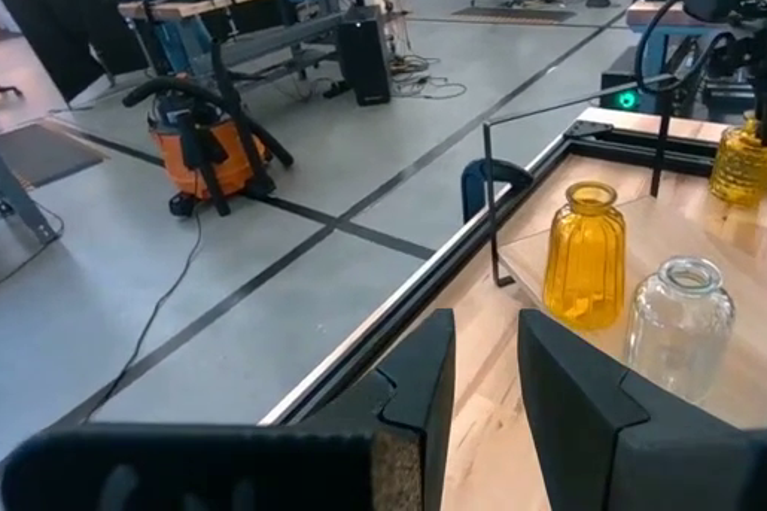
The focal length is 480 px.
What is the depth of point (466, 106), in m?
3.322
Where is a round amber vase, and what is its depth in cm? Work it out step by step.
Position in the image: (748, 163)
Endpoints: (722, 200), (758, 140)
Apparent size = √((758 - 722)² + (200 - 140)²) = 70 px
Physical size ≈ 7.9 cm
Distance = focal length × physical size / apparent size = 480 × 7.9 / 70 = 54.2 cm
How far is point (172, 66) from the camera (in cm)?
337.9
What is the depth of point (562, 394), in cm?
7.7
